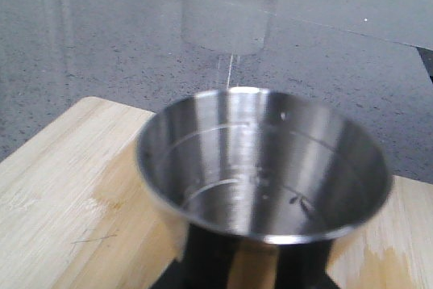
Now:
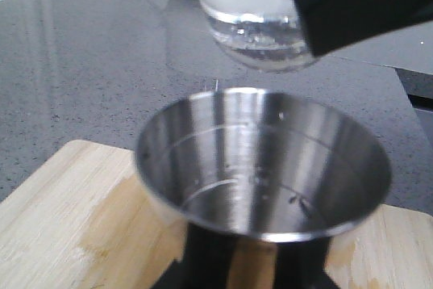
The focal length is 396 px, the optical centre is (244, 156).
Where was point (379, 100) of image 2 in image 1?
[399, 77]
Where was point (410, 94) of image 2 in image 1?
[431, 76]
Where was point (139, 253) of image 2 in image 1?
[151, 208]
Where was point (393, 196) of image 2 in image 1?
[411, 171]
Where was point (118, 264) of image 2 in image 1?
[130, 217]
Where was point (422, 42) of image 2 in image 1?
out of view
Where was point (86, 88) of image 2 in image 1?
[101, 50]
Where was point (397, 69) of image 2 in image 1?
[418, 49]
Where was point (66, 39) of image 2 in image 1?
[82, 2]
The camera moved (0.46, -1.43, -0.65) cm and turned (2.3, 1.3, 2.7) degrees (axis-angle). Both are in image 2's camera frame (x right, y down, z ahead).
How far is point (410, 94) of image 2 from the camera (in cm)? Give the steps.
Same point in image 1: (431, 76)
Lens distortion: small
Corrected for the turn = (431, 76) rotated by (-2.3, -1.3, -2.7) degrees = (415, 85)
Disparity in y = 85 − 94 = -9 px, too small to triangulate
Estimated depth ≈ 66.6 cm
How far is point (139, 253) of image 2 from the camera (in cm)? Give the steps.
Same point in image 1: (151, 208)
Lens distortion: small
Corrected for the turn = (151, 208) rotated by (-2.3, -1.3, -2.7) degrees = (144, 229)
Disparity in y = 229 − 253 = -24 px
Pixels from centre = 229 − 156 = 73 px
Depth = (focal length × move down − pixels from centre × move ahead) / disparity = (396 × (-1.43) − 73 × (-0.65)) / (-24) = (-566.28 − (-47.45)) / (-24) = -518.83 / (-24) = 21.6 cm
